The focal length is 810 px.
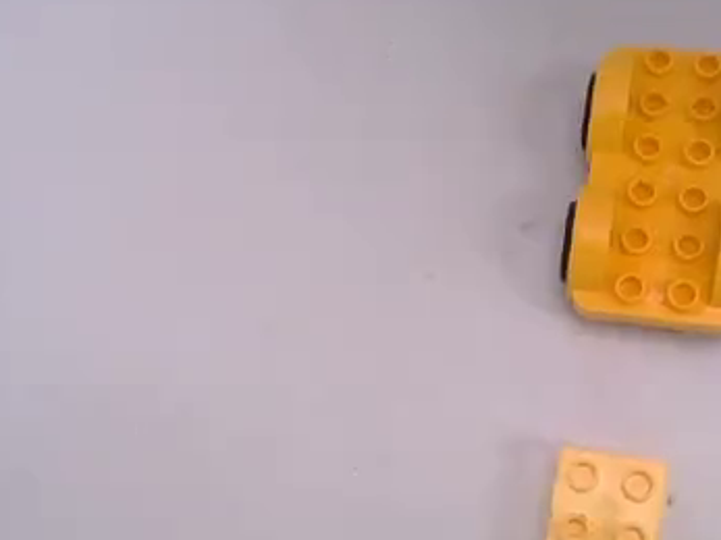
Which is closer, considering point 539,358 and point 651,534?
point 651,534

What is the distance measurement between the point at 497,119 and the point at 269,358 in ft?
0.388

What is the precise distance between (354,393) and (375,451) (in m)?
0.021

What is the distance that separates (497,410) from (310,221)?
97mm

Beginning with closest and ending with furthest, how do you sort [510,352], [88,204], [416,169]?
1. [510,352]
2. [416,169]
3. [88,204]

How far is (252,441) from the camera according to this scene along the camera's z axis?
27.6cm

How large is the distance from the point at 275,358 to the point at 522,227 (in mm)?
97

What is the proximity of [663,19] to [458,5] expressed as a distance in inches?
3.05

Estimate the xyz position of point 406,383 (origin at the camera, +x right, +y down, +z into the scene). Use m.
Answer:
(0.016, 0.038, 0.270)

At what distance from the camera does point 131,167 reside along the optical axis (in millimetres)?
326

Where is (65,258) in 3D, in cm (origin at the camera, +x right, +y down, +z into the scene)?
(-10.9, -0.4, 31.9)

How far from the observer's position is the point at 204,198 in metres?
0.313

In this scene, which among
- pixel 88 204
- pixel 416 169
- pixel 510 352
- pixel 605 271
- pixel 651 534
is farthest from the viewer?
pixel 88 204

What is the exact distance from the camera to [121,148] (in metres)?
0.330

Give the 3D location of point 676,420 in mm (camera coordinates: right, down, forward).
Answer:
(100, 48, 245)

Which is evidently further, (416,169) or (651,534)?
(416,169)

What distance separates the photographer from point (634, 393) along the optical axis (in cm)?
25.1

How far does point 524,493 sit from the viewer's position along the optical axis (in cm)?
24.9

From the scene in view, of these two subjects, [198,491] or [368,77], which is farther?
[368,77]

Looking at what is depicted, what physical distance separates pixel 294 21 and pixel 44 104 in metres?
0.106

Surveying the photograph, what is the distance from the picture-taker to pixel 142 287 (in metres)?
0.306

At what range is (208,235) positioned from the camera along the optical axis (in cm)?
30.7

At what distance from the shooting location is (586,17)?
0.301m
